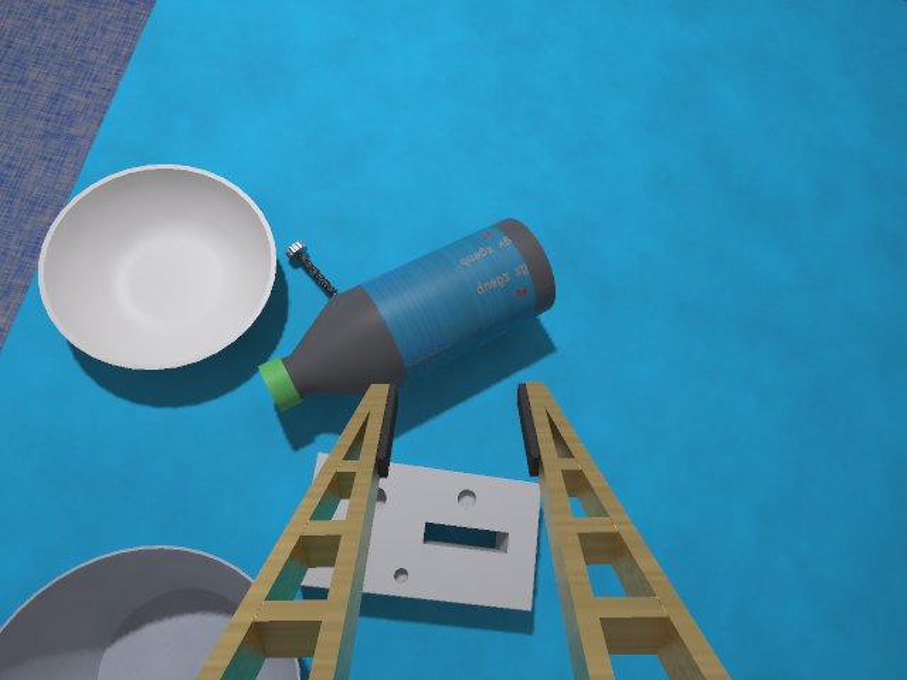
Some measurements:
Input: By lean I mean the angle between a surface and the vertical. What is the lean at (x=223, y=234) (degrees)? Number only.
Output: 57
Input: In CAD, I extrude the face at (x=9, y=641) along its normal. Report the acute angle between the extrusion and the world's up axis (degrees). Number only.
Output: 75
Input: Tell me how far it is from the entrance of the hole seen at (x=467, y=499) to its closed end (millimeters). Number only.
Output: 7
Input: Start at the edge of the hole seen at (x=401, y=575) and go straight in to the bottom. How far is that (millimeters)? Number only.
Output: 7
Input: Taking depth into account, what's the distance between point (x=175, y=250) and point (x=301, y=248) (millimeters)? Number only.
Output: 82
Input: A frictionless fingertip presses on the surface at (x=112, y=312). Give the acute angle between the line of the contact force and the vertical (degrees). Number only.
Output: 34
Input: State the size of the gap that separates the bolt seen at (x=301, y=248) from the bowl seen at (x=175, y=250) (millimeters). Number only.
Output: 16
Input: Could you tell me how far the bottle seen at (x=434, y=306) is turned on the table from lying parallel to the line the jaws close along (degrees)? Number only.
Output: 29
